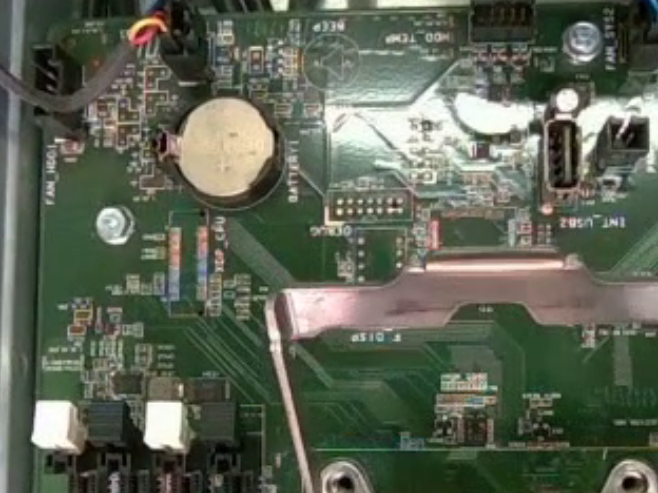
What is the direct line distance between the spot at (644, 102) and the cpu cover at (361, 308)?
(A) 3 inches
(B) 1 inch
Answer:
A
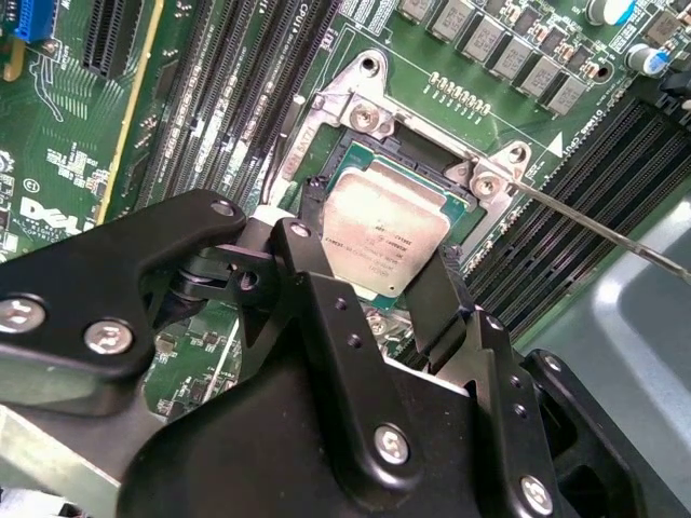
What is the direct line distance between the thin metal locking lever at (583, 220) and the cpu at (384, 231)?
(A) 2 inches
(B) 3 inches
Answer:
A
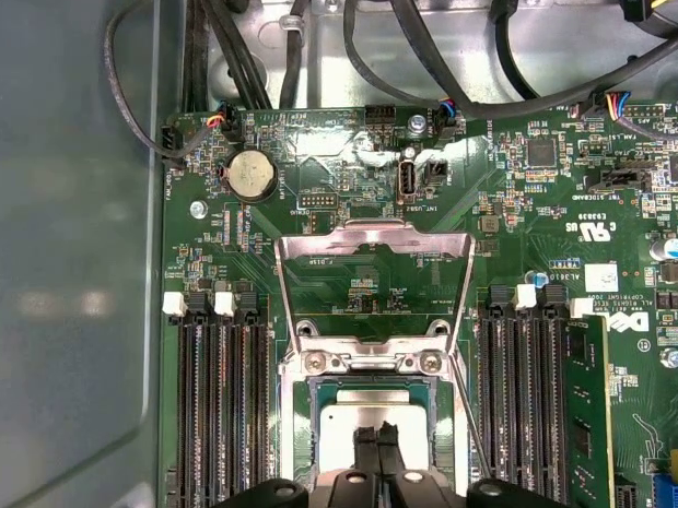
What is the direct line distance between the spot at (521, 330) and the spot at (636, 150)?
(A) 2 inches
(B) 1 inch
(C) 6 inches
(D) 4 inches
Answer:
D
